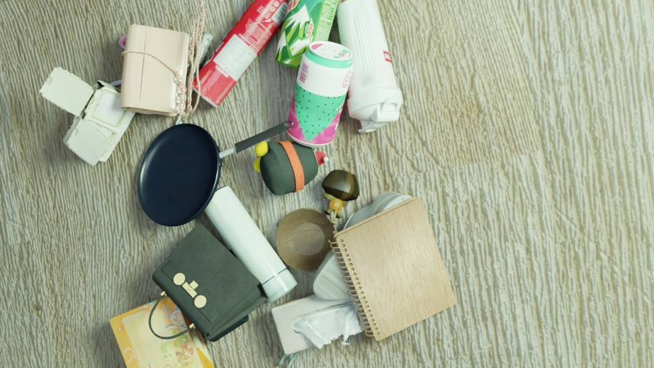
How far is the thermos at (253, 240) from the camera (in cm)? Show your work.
Edge pixels: (213, 194), (285, 295)
Real size across the view: about 23.0 cm
Size in the image = sqrt((285 - 213)^2 + (295 - 194)^2) = 124 px
Focal length: about 650 px
Depth = focal length * real size / size in the image = 650 * 23.0 / 124 = 120.6 cm
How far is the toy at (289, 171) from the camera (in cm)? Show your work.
Edge pixels: (253, 161), (325, 161)
Real size across the view: about 13.0 cm
Size in the image = 325 - 253 = 72 px
Depth = focal length * real size / size in the image = 650 * 13.0 / 72 = 117.4 cm
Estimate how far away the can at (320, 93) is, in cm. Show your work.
Edge pixels: (333, 42), (308, 145)
Real size across the view: about 18.4 cm
Size in the image = sqrt((333 - 308)^2 + (145 - 42)^2) = 106 px
Depth = focal length * real size / size in the image = 650 * 18.4 / 106 = 112.8 cm
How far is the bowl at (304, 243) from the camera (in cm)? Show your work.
Edge pixels: (304, 208), (304, 271)
Real size across the view: about 11.7 cm
Size in the image = 271 - 208 = 63 px
Depth = focal length * real size / size in the image = 650 * 11.7 / 63 = 120.7 cm
